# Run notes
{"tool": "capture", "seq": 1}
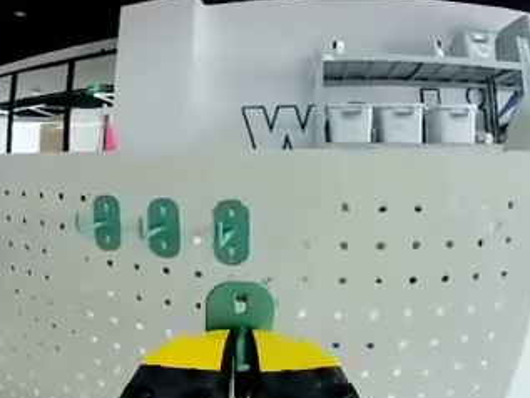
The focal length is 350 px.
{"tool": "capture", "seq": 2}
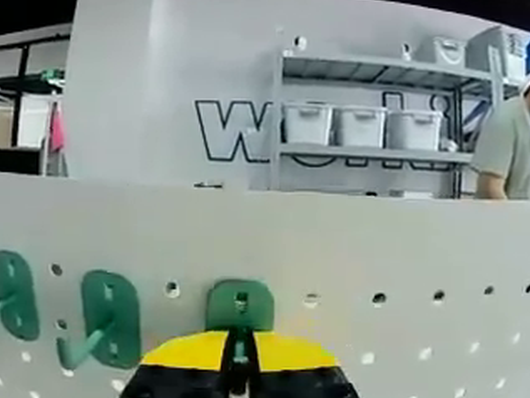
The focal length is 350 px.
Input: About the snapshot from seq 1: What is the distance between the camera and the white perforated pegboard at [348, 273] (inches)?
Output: 9.4 inches
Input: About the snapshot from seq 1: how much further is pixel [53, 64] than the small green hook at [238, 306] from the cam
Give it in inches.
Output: 129.8 inches
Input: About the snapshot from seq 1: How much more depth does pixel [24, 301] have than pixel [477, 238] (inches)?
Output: 2.5 inches
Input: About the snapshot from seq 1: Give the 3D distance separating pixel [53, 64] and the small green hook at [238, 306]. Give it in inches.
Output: 174.0 inches
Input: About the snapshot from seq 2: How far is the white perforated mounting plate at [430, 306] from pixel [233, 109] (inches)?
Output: 98.6 inches
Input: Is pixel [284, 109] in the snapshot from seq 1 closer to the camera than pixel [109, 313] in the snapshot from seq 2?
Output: nope
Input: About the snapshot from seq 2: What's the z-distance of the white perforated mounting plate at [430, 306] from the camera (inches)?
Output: 4.9 inches
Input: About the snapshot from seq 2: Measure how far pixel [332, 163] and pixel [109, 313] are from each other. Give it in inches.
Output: 92.0 inches
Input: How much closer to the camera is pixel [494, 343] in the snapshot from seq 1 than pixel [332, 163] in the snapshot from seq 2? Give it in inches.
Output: 85.0 inches
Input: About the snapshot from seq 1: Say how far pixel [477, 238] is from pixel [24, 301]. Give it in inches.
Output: 15.9 inches
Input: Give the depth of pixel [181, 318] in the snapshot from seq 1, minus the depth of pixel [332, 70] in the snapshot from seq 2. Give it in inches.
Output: -77.9 inches
